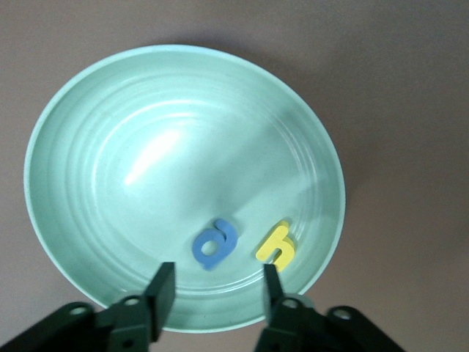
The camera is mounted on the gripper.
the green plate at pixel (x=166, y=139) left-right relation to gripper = left
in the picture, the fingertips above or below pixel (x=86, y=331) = above
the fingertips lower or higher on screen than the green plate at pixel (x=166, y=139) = lower
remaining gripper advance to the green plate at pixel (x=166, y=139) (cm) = 2.7
